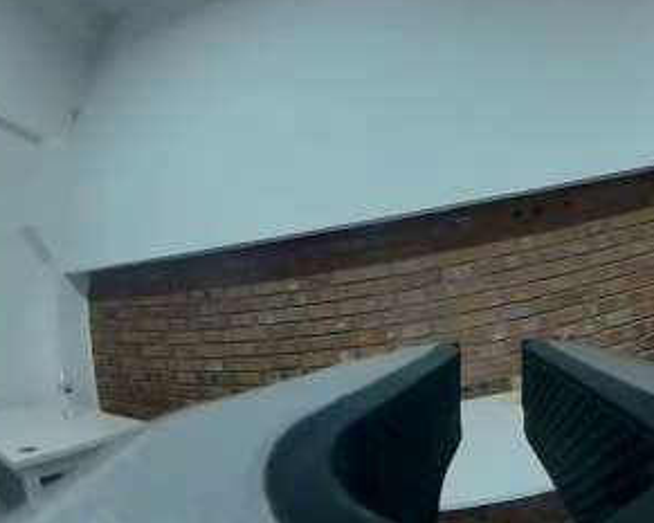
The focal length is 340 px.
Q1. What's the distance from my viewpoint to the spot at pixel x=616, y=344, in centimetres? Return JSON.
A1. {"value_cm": 89.8}

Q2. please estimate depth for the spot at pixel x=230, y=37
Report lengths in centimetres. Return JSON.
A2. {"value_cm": 154.5}

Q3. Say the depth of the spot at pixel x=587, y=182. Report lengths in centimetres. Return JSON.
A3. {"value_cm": 95.4}

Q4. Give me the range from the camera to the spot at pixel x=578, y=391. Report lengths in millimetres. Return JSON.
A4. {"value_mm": 66}

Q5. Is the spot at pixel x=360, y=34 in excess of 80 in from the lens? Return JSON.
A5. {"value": false}

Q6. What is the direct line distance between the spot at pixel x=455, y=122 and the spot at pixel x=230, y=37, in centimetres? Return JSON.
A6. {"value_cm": 122.7}

